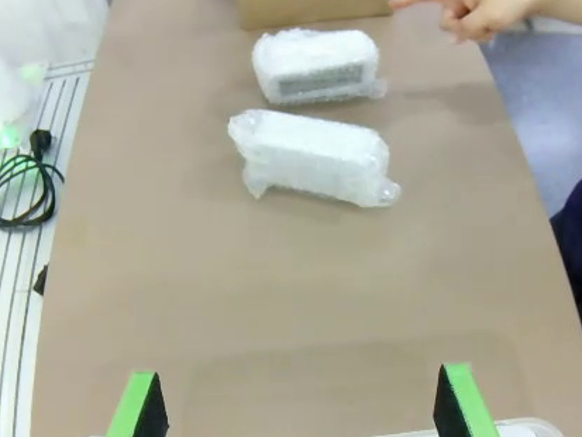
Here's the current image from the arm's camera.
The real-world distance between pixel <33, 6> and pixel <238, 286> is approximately 183.1 cm.
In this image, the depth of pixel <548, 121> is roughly 182.0 cm.
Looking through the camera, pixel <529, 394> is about 45.5 cm away.
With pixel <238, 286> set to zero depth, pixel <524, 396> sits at -8.9 cm.
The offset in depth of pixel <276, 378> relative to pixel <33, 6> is -128.6 cm.
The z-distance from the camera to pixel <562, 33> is 211.0 cm.
